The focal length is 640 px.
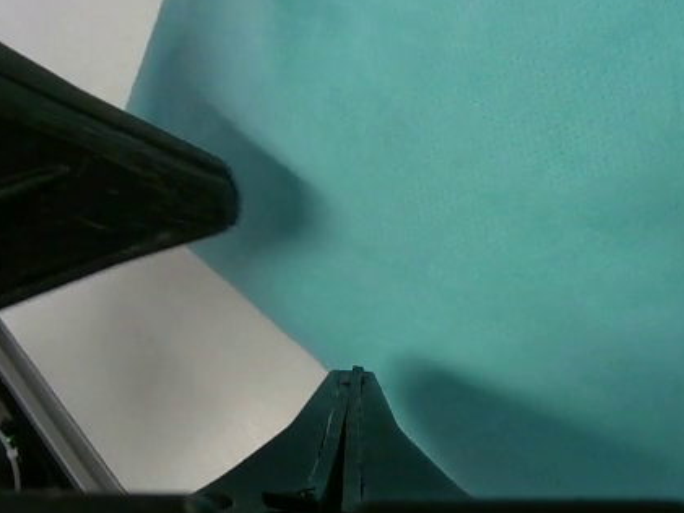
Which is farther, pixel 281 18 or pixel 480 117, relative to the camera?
pixel 281 18

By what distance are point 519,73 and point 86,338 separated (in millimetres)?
358

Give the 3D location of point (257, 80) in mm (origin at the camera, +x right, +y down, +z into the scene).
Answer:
(-28, -58, 219)

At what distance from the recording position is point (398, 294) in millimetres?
194

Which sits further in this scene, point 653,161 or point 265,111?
point 265,111

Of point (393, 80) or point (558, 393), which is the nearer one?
point (558, 393)

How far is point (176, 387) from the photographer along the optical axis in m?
0.354

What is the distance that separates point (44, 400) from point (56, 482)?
6.6 centimetres

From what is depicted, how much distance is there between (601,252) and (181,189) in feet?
0.329

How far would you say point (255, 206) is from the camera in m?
0.230

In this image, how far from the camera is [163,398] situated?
366mm

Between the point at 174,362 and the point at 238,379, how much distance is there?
0.057 m

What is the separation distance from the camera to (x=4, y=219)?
0.494 ft

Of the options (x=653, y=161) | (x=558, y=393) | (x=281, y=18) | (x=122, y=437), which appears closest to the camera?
(x=653, y=161)

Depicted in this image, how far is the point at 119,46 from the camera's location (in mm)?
352

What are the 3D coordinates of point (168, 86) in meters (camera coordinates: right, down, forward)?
(-0.067, -0.065, 0.257)

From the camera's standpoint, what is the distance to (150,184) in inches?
5.86

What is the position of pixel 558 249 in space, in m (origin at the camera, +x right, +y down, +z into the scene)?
(0.054, -0.002, 0.158)

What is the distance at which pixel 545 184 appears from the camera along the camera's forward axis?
15.9 centimetres

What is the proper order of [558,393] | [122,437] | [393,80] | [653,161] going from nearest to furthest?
[653,161] → [558,393] → [393,80] → [122,437]

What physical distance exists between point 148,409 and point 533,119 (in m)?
0.303

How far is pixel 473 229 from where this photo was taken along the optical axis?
0.572 feet

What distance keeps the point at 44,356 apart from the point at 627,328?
0.457 metres
